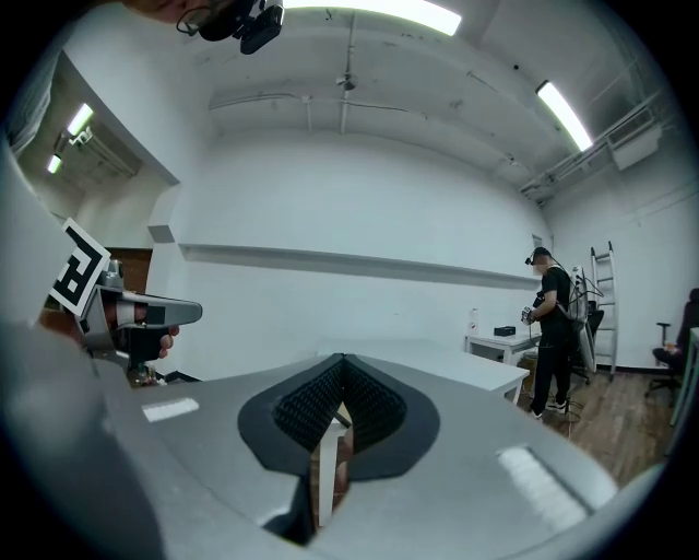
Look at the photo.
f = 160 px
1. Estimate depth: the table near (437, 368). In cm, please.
~68.5 centimetres
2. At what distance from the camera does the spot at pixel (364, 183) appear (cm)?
~149.6 centimetres
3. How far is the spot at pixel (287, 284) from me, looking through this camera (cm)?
~135.0 centimetres
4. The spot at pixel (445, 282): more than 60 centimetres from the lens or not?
yes
